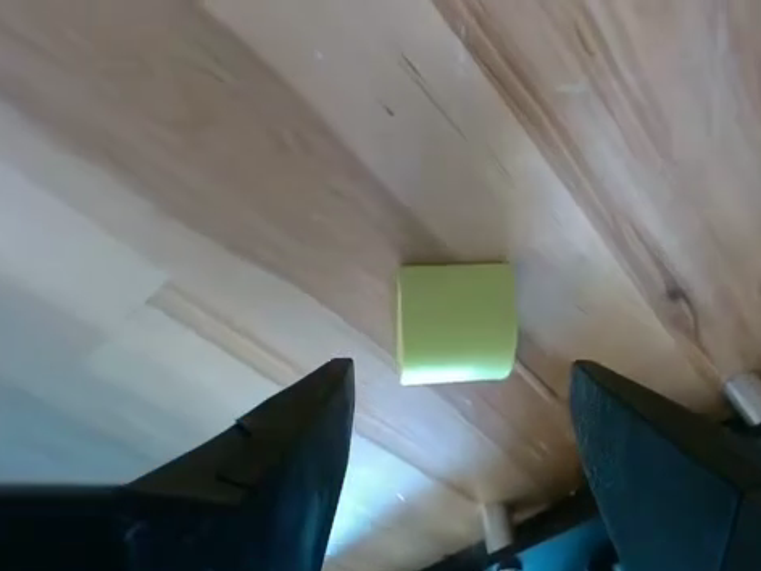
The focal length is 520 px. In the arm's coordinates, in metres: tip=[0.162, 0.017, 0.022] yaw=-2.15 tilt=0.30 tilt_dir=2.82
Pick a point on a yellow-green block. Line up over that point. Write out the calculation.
Yellow-green block: at (458, 315)
Going straight down, the gripper lands at: (454, 300)
Error right in the image ≈ 0.001 m
Error up in the image ≈ -0.003 m
Image right, in the arm's axes = (cos(yaw), sin(yaw)) = (cos(-2.15), sin(-2.15)) = (-0.547, -0.837)
Image up, in the arm's axes = (-sin(yaw), cos(yaw)) = (0.837, -0.547)
Move = error right · image right + error up · image up = 0.001 · (-0.547, -0.837) + (-0.003) · (0.837, -0.547) = (-0.003, 0.001) m
Goal = tip + move = (0.162, 0.017) + (-0.003, 0.001) = (0.159, 0.018) m
Distance to move = √((-0.003)² + 0.001²) = 0.003 m
Lined up before moving (within 0.02 m)? 0.003 < 0.02, so yes
